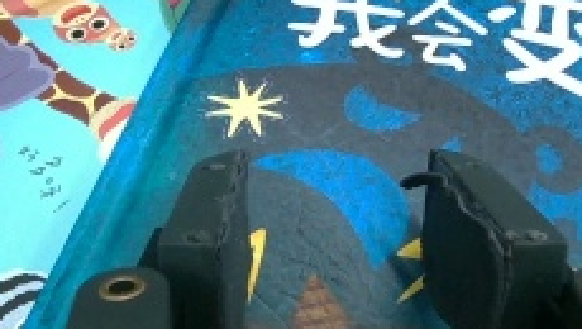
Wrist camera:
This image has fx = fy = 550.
(1) Quick one: depth of pixel (79,74)? Give it in cm.
Solution: Depth: 14.6 cm.
(2) Can you tell how far the blue picture book near (540,115) is from the camera? Give it in cm.
Solution: I'd estimate 12.8 cm.
(3) dist pixel (565,122) to the blue picture book near (540,115)? Give it in cm.
Solution: About 0.6 cm, straight-line.
(4) does pixel (565,122) sit closer to the lens than pixel (231,251) does
Solution: no
(5) Which of these two is further from the camera: pixel (454,107), pixel (251,274)?
Solution: The farther one is pixel (454,107).
(6) If I drew a straight line from pixel (79,74) to pixel (454,107), how long would it be? Give it in cm.
Solution: Roughly 9.7 cm.
